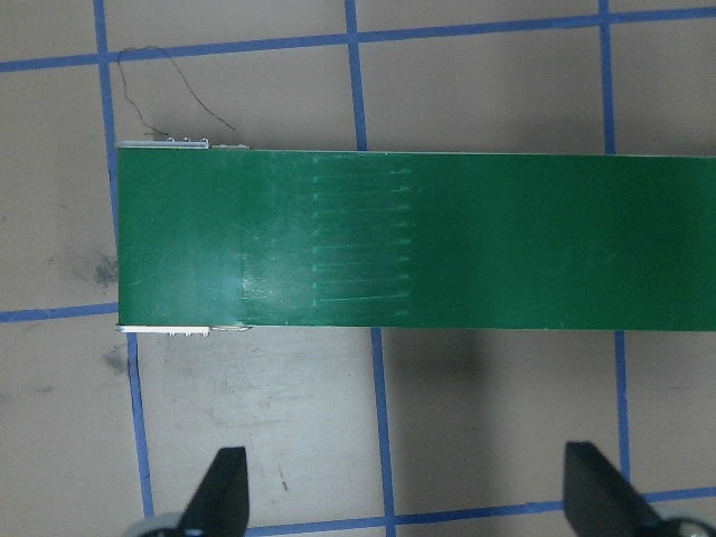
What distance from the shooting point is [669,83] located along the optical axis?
20.00 inches

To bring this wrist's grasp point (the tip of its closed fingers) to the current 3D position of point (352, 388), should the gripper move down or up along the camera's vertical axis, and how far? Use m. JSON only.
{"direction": "down", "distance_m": 0.063}

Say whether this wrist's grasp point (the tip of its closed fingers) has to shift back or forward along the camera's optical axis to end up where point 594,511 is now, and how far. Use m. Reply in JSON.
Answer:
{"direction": "back", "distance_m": 0.034}

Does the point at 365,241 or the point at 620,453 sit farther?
the point at 620,453

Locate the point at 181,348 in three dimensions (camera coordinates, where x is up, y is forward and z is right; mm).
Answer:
(-81, 516, -181)

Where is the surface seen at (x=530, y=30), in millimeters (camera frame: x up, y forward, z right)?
(231, 505, 164)

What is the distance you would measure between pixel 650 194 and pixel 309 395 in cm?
36.6

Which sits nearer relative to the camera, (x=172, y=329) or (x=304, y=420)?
(x=172, y=329)

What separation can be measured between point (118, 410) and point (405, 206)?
1.152ft

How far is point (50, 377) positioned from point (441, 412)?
0.392 metres

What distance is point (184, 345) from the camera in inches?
20.31

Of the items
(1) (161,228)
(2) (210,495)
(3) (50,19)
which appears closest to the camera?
(2) (210,495)

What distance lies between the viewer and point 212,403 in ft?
1.702

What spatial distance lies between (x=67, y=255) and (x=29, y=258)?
3.8 centimetres

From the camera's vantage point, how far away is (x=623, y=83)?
0.508 meters

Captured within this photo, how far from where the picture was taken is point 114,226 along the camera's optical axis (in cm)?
50.9

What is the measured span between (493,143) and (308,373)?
0.293 meters

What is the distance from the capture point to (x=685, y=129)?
0.510 metres

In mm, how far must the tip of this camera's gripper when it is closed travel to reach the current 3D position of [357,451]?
384

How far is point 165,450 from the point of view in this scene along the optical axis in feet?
1.708

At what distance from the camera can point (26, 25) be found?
49.9 centimetres

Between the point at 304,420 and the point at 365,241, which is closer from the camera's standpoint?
the point at 365,241

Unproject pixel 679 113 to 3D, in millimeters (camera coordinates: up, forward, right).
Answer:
(152, 510, 313)

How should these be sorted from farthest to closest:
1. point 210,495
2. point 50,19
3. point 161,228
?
point 50,19 → point 161,228 → point 210,495

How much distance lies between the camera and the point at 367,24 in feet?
1.650

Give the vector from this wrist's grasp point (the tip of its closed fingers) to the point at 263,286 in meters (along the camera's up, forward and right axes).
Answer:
(0.042, 0.281, -0.097)

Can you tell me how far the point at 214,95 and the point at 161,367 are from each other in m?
0.274
